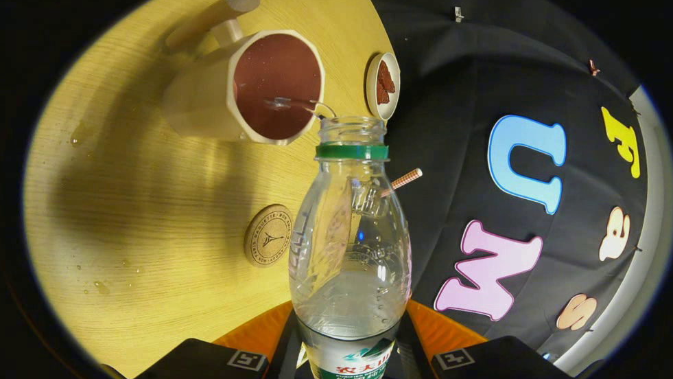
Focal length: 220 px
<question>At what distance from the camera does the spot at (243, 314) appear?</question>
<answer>24.5 cm</answer>
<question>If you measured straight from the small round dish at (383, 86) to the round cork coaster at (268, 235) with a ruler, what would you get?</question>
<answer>50.5 cm</answer>
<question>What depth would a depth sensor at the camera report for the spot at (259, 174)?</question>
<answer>25.5 cm</answer>
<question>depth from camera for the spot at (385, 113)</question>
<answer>58.6 cm</answer>
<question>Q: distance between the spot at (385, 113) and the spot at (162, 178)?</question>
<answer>56.9 cm</answer>
